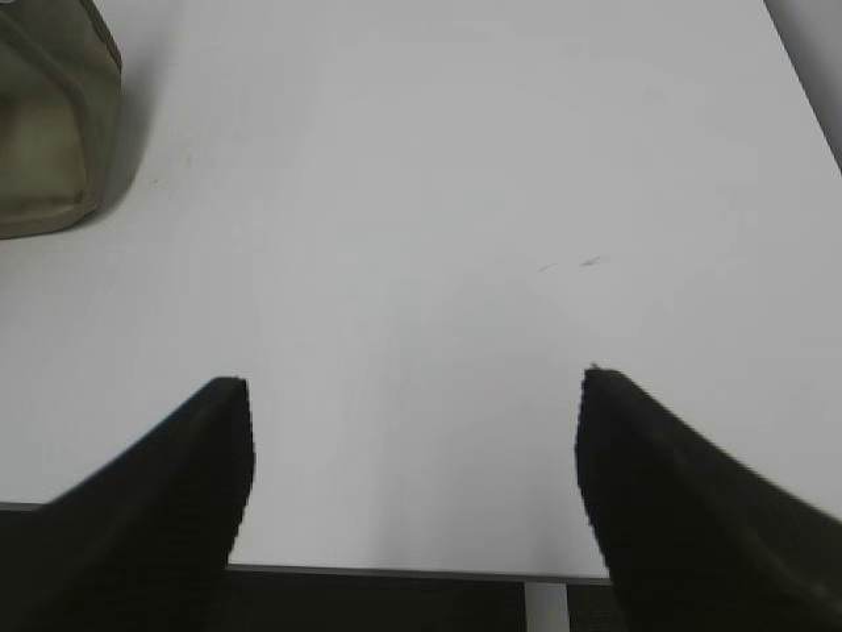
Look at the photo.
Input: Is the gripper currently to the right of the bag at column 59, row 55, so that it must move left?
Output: yes
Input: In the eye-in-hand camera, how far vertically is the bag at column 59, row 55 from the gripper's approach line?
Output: up: 1.7 inches
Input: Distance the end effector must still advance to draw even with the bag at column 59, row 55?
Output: 11.4 inches
